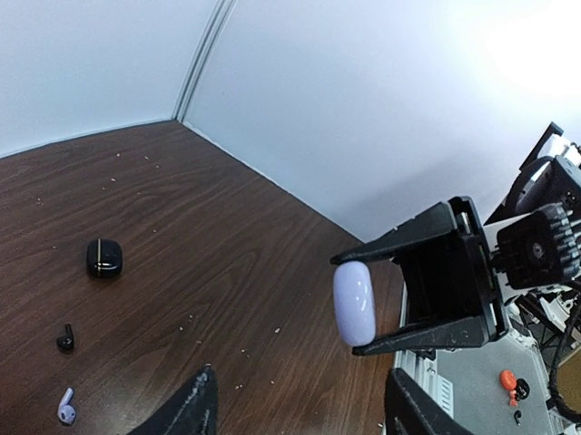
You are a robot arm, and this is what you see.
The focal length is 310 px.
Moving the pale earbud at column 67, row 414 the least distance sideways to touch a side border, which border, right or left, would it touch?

left

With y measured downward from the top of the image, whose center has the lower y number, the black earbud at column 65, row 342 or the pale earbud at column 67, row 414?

the black earbud

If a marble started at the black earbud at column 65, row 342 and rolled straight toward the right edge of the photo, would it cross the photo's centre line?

yes

